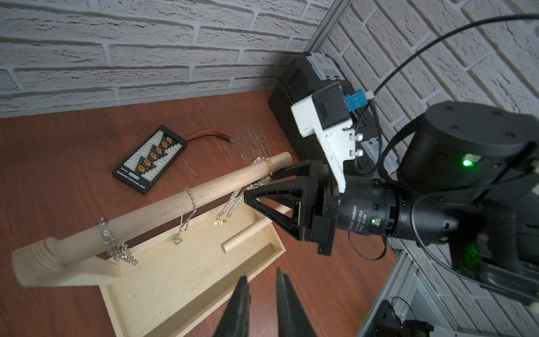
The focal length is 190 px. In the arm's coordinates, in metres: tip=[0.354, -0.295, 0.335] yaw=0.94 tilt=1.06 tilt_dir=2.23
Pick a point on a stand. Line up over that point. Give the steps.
Stand: at (163, 205)
Where the gripper would land: (188, 288)
Error right in the picture ≈ -0.058 m
Error up in the picture ≈ 0.053 m
Picture right, in the arm's axes = (cos(yaw), sin(yaw)) = (cos(0.94), sin(0.94)) = (0.590, 0.808)
Picture up, in the arm's axes = (-sin(yaw), cos(yaw)) = (-0.808, 0.590)
Move = error right × picture right + error up × picture up = -0.058 × (0.590, 0.808) + 0.053 × (-0.808, 0.590) = (-0.077, -0.016) m
Goal = tip + move = (0.354, -0.295) + (-0.077, -0.016) = (0.277, -0.311) m
Length of the move = √((-0.077)² + (-0.016)²) = 0.079 m
Already lined up (within 0.02 m)? 0.079 ≥ 0.02, so no
